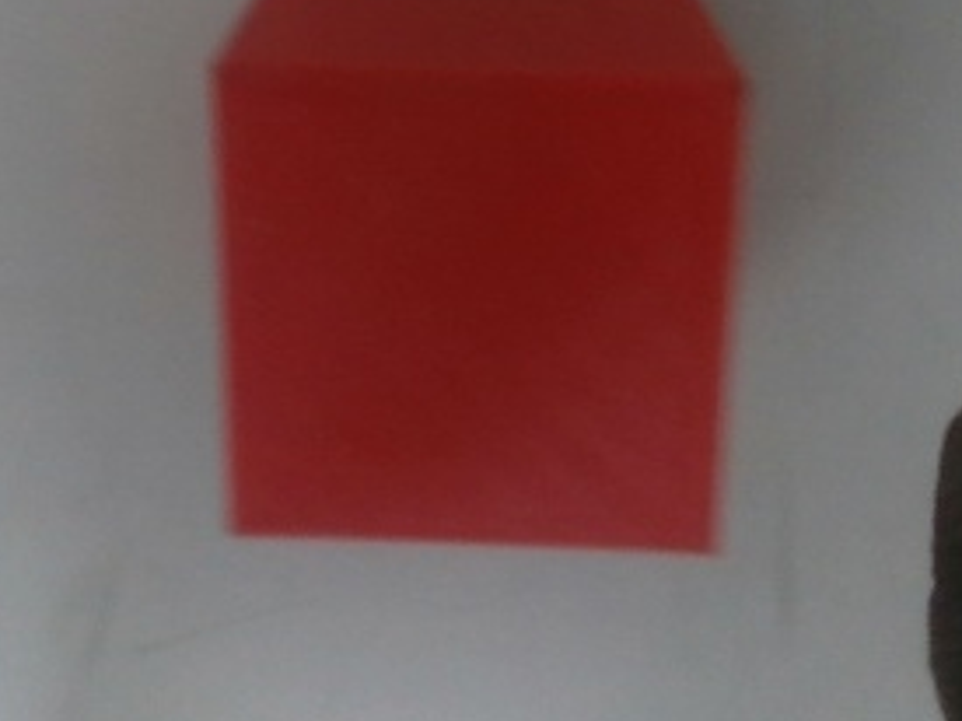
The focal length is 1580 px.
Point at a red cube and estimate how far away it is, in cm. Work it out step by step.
Position in the image: (481, 253)
Edge pixels: (220, 246), (731, 263)
Apparent size = sqrt((731 - 220)**2 + (263 - 246)**2) = 511 px
Physical size ~ 4.6 cm
Depth = focal length * physical size / apparent size = 1580 * 4.6 / 511 = 14.2 cm
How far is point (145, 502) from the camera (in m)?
0.206
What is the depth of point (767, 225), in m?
0.195
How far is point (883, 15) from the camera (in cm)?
18.7
